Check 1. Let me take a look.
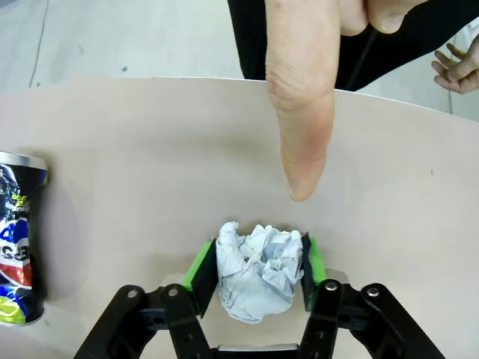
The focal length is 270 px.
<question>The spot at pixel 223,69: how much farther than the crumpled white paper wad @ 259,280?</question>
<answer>about 36.1 inches</answer>
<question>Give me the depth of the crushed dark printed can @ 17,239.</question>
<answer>about 4.7 inches</answer>
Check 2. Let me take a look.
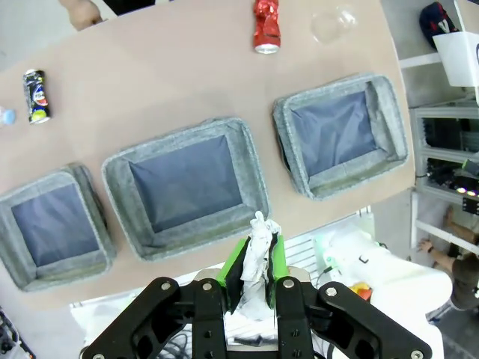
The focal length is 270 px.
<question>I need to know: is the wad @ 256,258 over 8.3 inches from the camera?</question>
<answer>no</answer>
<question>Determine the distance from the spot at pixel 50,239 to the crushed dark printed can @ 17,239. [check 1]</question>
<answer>about 1.4 inches</answer>
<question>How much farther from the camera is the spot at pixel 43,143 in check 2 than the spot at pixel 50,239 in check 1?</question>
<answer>12.7 inches</answer>
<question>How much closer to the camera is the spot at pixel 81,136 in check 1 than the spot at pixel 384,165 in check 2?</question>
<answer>17.5 inches</answer>
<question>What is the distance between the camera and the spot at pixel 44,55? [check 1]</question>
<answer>about 41.6 inches</answer>
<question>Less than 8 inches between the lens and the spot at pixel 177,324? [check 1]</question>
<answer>yes</answer>
